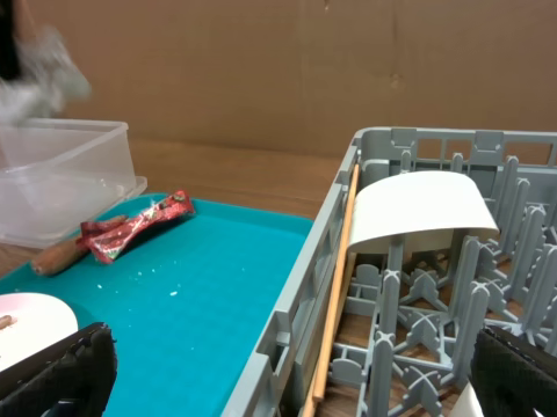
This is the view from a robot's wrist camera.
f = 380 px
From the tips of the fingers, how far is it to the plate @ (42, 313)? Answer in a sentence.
Measured from the fingertips, the plate @ (42, 313) is 33.9 centimetres away.
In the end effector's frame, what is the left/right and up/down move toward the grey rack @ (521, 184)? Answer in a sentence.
To line the gripper up with the grey rack @ (521, 184) in its own frame, it should move 20.2 centimetres right and 4.9 centimetres down.
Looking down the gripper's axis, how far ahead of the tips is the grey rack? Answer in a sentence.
The grey rack lies ahead of the gripper tips, along the gripper axis, by 24.1 centimetres.
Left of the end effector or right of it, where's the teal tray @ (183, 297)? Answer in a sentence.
Horizontally, the teal tray is offset from the gripper to the left.
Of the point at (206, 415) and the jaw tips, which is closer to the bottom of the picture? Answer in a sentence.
The point at (206, 415) is nearer the bottom of the picture than the jaw tips.
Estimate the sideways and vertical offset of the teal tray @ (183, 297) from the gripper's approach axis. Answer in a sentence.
The alignment correction needed for the teal tray @ (183, 297) in the gripper frame is 10.7 centimetres left and 16.0 centimetres down.
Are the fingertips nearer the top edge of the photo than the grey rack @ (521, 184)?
No.
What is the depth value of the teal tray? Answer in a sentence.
The teal tray is at a depth of 36.4 centimetres.
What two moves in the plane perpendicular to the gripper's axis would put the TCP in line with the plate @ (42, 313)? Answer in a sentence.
To center the plate @ (42, 313) on the tool axis, the gripper moves 22.8 centimetres left and 15.7 centimetres down.
